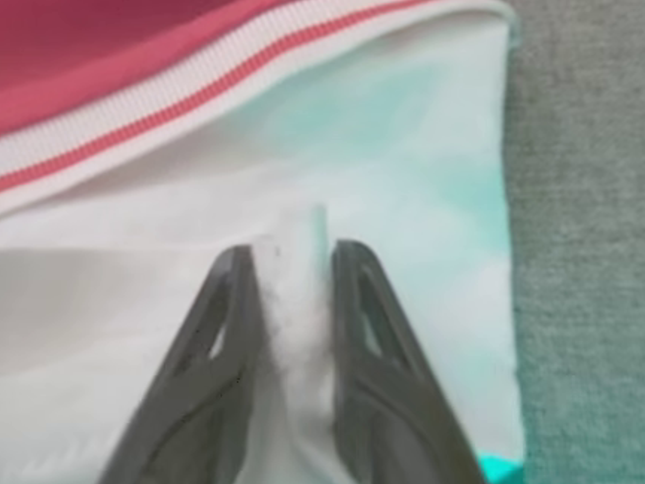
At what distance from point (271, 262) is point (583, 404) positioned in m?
0.044

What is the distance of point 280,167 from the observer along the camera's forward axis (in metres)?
0.113

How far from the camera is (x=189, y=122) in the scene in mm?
115

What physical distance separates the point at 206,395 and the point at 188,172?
47 mm

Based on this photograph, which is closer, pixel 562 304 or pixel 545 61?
pixel 562 304

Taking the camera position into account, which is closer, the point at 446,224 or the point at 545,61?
the point at 446,224

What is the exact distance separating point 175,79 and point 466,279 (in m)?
0.058

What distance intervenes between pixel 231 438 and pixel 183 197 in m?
0.045

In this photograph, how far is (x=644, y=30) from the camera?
12.8 centimetres

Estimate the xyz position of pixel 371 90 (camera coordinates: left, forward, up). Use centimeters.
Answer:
(-0.7, 11.2, 2.3)

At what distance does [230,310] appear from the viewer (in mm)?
90

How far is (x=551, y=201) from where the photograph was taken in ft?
0.365

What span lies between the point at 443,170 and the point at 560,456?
41mm

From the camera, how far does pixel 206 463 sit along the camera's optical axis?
0.072 m

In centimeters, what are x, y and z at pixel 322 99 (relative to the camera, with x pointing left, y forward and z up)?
(0.0, 11.3, 2.2)

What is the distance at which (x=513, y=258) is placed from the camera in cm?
10.7

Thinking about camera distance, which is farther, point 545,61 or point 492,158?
point 545,61

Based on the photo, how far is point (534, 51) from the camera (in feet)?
0.422

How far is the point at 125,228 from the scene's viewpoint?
4.32 inches

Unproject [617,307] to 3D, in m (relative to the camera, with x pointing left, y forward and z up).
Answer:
(-0.040, 0.101, -0.009)

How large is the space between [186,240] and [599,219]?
6.0 cm
